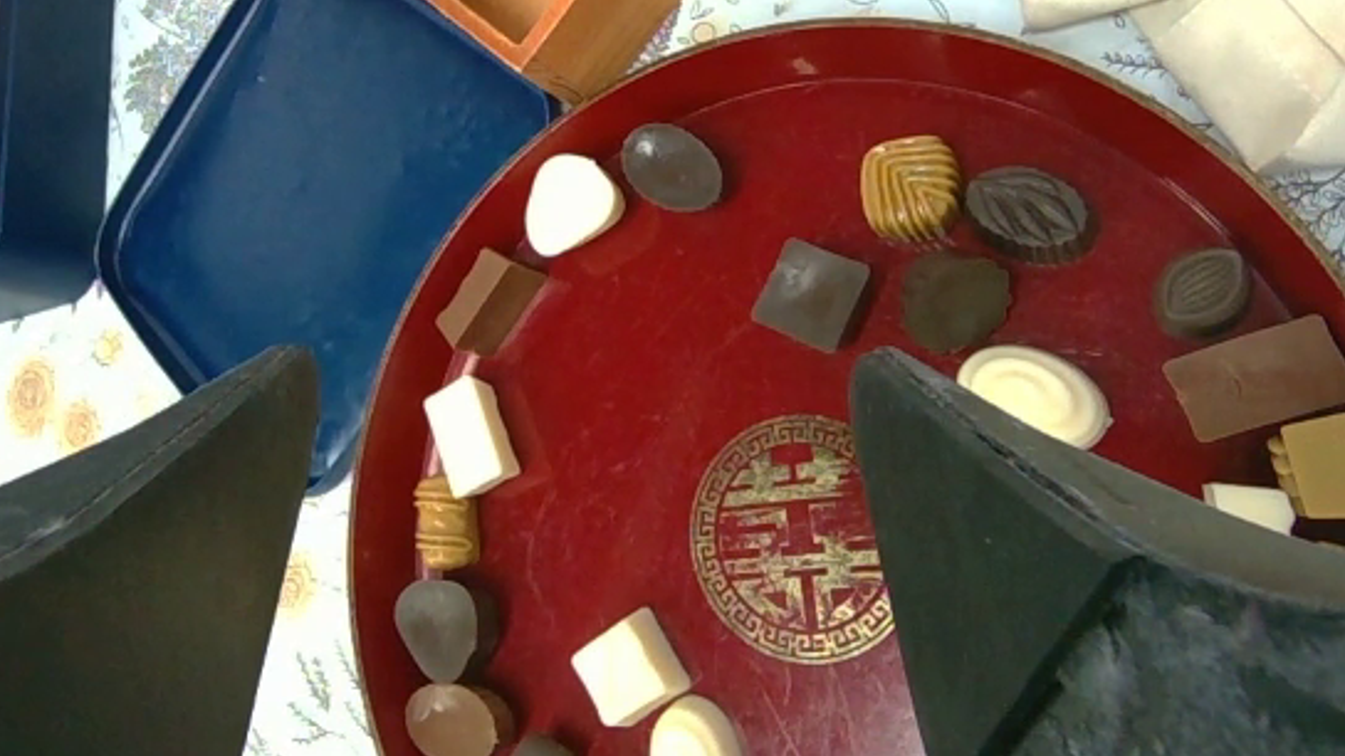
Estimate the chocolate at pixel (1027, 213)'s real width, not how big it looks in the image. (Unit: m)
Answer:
0.024 m.
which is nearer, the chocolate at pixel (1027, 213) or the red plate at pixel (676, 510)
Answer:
The chocolate.
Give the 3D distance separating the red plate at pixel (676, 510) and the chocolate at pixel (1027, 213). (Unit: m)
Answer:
0.136 m.
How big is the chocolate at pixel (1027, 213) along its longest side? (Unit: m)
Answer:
0.034 m.
